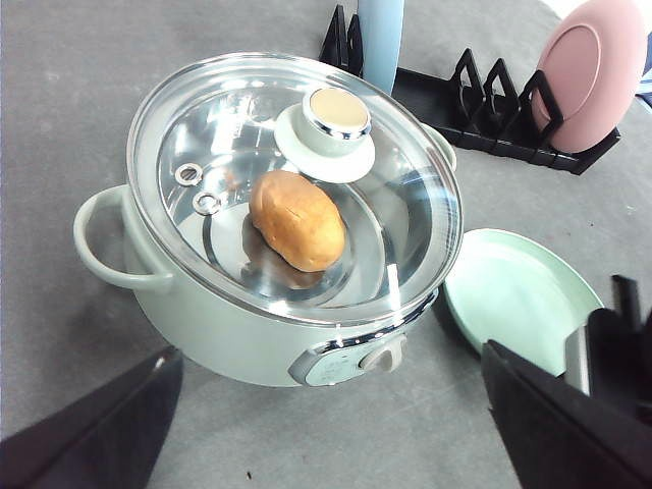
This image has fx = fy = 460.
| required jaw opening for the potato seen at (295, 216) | 0.062 meters. |
